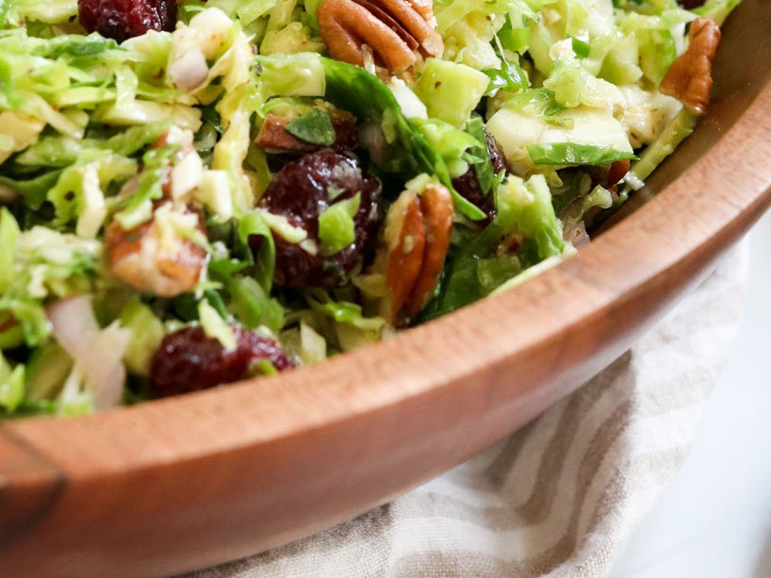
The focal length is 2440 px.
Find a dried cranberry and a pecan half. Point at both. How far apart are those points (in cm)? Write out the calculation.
Dried cranberry: at (210, 360), depth ≈ 36.7 cm
Pecan half: at (415, 250), depth ≈ 39.2 cm
Offset across the image ≈ 3.4 cm
Depth offset = 39.2 - 36.7 = 2.5 cm
Distance = √(offset across the image² + depth offset²) = √(3.4² + 2.5²) = 4.2 cm
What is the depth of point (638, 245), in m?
0.370
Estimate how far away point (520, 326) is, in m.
0.355
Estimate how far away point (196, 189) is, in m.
0.384
